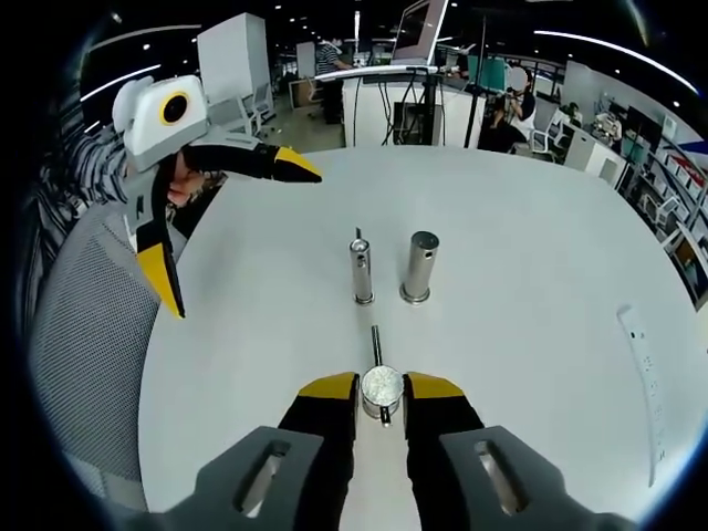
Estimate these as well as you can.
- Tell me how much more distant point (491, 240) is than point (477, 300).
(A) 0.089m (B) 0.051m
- B
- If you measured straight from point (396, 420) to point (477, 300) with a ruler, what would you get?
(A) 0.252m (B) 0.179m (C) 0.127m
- C
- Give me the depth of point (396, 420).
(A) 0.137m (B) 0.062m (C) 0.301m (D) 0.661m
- A
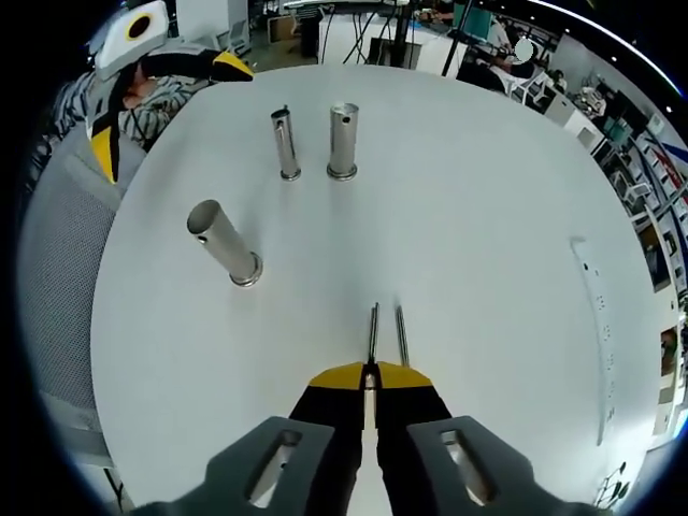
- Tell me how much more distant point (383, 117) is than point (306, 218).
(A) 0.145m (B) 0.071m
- B
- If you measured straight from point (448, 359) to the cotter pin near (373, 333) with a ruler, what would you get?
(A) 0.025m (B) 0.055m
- B
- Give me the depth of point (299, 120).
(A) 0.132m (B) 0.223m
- B
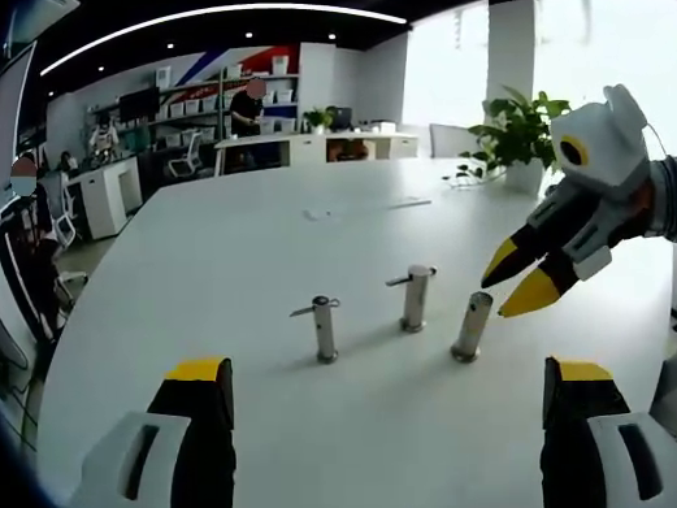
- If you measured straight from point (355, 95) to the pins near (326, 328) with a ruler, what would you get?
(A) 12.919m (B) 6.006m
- B
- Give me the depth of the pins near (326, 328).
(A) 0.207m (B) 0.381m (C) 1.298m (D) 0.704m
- A
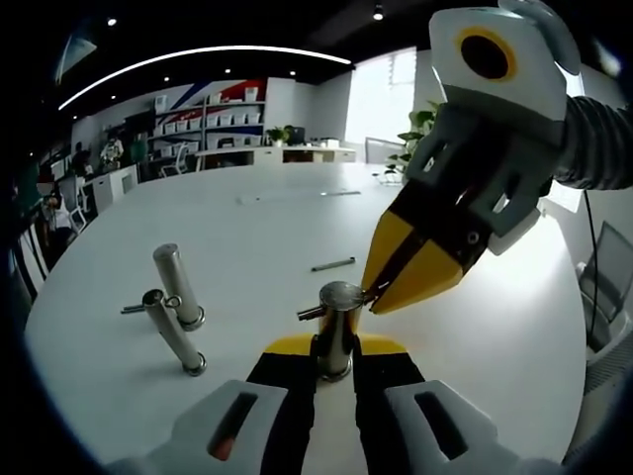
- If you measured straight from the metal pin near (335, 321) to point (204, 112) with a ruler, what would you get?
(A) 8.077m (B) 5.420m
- B
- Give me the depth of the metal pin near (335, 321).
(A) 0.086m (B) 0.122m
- A
